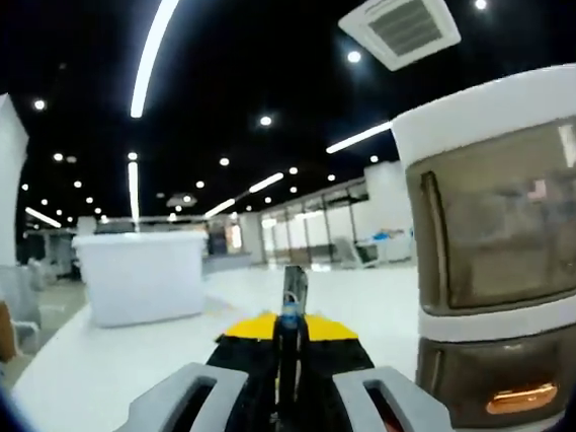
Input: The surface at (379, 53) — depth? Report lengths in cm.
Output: Roughly 148.1 cm.
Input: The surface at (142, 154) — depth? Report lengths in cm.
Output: Its depth is about 315.3 cm.
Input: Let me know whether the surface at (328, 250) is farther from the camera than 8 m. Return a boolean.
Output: false
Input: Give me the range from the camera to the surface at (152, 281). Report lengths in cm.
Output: About 47.0 cm.
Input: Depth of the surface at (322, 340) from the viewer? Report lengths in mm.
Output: I'd say 83 mm.
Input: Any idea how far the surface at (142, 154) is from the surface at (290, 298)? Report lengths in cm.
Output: They're about 421.0 cm apart.
